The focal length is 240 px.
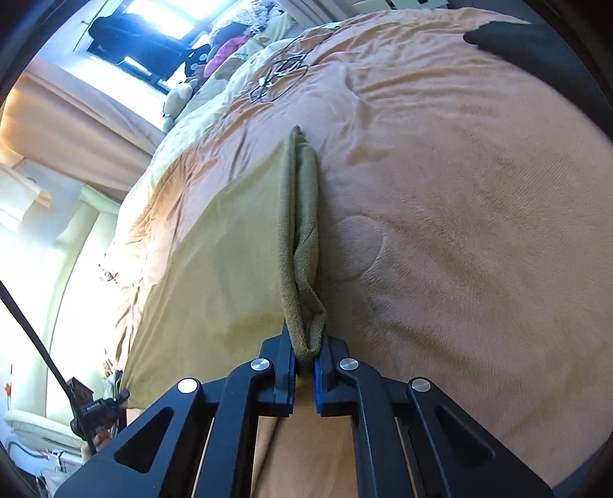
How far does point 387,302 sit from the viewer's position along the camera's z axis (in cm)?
12.3

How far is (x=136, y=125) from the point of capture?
1019 mm

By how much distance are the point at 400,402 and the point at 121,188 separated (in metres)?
1.91

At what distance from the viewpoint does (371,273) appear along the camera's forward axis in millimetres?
137

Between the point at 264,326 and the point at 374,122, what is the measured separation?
19.3cm

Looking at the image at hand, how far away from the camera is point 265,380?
0.08 meters

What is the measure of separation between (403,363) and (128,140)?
5.478 ft

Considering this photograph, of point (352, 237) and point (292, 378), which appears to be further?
point (352, 237)

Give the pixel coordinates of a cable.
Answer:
[276, 77]

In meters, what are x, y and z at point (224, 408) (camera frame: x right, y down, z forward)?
(-0.023, 0.046, 0.061)

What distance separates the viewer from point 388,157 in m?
0.16

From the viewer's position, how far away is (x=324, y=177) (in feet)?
0.66

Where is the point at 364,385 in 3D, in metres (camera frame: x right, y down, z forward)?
(0.021, 0.043, 0.071)

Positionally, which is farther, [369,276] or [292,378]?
[369,276]

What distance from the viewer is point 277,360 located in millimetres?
90

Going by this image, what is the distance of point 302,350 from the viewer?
94 mm

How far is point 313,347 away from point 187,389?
0.173 feet

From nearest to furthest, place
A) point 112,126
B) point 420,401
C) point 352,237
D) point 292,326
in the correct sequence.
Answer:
point 420,401, point 292,326, point 352,237, point 112,126
